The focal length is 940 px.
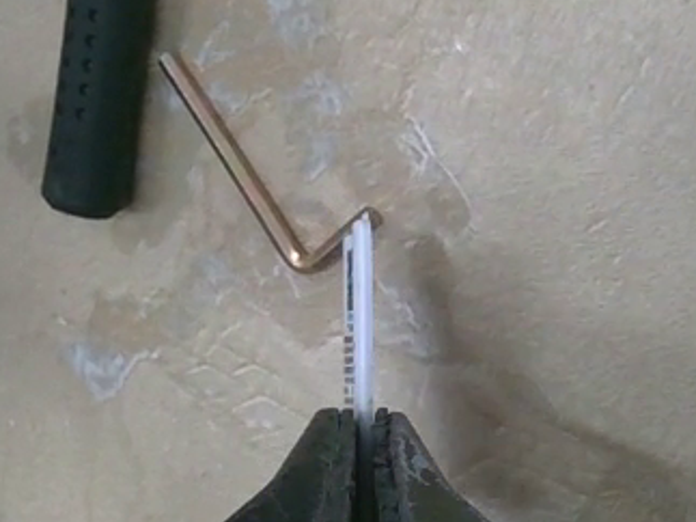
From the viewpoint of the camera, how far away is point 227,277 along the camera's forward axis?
0.202m

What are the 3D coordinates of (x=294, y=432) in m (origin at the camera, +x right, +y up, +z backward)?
(-0.011, -0.036, -0.195)

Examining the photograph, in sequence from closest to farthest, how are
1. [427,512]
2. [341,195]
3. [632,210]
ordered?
[427,512], [632,210], [341,195]

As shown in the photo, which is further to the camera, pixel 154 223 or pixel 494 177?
pixel 154 223

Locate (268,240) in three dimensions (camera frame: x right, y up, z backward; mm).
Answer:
(-17, 4, -197)

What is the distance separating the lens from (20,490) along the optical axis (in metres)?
0.239

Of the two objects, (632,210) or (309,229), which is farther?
(309,229)

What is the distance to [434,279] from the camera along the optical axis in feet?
0.579

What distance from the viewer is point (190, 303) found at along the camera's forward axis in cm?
20.8

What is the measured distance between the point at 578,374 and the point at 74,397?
125 millimetres

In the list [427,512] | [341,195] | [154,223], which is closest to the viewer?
[427,512]

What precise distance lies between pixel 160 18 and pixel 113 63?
1.7cm

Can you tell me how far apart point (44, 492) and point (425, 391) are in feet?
0.366

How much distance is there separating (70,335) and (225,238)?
0.053 metres

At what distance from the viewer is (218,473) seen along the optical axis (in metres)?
0.205

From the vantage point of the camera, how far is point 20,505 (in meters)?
0.239

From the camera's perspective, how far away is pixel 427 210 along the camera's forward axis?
0.177 metres

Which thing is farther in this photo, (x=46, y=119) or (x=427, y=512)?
(x=46, y=119)

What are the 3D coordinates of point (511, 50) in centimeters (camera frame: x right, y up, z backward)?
(2.9, 3.8, -16.7)

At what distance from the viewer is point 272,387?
19.7cm

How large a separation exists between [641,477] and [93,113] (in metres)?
0.132

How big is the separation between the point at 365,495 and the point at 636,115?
0.266ft

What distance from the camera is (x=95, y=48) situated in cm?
20.0
